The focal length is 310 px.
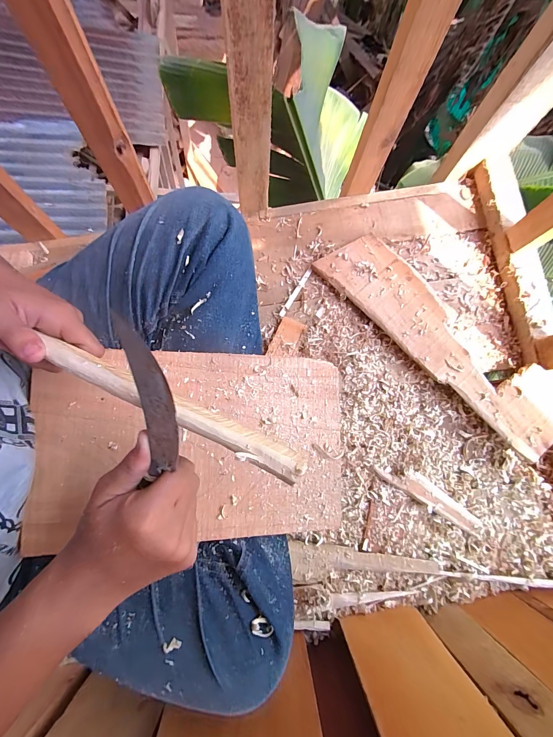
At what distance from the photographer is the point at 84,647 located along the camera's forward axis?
0.296 m

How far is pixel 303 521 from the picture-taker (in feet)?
1.143

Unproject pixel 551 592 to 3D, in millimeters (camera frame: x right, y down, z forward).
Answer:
(399, 328, 466)

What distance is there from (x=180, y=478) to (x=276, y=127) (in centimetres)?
79.5

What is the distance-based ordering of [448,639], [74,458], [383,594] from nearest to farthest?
[74,458], [448,639], [383,594]

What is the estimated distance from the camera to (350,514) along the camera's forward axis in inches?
19.29

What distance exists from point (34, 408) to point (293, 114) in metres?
0.745

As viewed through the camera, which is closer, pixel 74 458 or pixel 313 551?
pixel 74 458

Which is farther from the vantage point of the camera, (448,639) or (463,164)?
(463,164)

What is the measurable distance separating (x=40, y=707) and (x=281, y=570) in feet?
1.182

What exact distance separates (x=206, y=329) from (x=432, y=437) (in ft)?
1.359

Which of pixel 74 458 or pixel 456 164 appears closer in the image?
pixel 74 458

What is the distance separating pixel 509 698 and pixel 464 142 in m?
0.776

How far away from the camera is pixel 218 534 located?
32.6cm

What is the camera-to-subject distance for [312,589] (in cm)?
45.6

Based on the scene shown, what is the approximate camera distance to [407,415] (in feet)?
1.749

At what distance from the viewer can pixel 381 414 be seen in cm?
53.1

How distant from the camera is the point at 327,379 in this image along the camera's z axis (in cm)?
37.2

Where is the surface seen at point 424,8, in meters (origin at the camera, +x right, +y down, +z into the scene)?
(0.159, -0.389, 0.352)

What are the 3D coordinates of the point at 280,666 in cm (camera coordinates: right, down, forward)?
(0.2, 29.7, 30.1)

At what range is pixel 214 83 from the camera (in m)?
0.668

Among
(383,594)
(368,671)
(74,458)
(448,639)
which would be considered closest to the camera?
(74,458)

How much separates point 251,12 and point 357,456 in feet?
1.867
